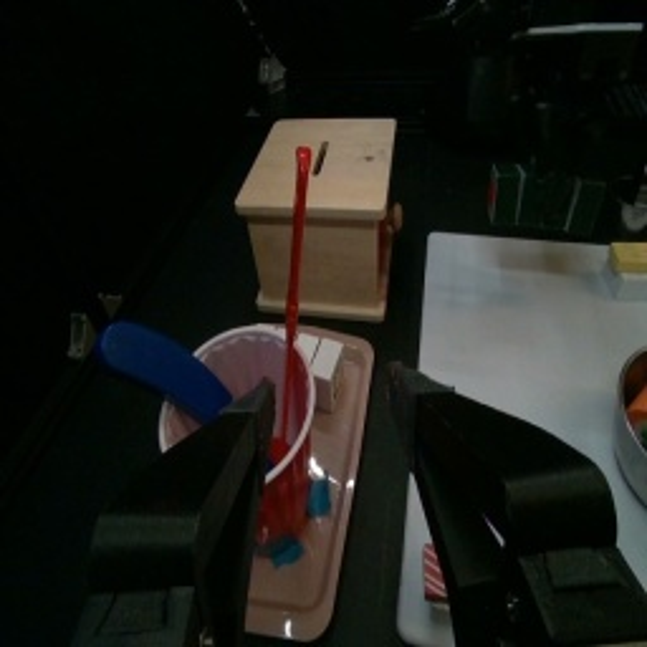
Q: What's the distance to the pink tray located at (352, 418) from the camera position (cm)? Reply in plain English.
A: Its depth is about 33.3 cm.
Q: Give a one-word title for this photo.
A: Tabletop
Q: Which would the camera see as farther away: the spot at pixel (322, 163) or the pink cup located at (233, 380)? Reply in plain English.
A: The spot at pixel (322, 163) is more distant.
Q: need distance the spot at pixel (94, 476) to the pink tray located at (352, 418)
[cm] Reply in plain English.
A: Roughly 22.1 cm.
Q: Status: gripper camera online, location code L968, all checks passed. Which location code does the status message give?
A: Location code L968
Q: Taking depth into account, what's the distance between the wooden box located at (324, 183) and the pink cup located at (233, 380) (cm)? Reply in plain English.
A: Approximately 16.3 cm.
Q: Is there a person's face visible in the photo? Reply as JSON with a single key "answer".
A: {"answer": "no"}
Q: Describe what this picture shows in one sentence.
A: A robot gripper hovers over a dark surface holding a pink tray, a cup with a red stick and a blue-handled item in it, a wooden box with a slot in its top, and a white board.
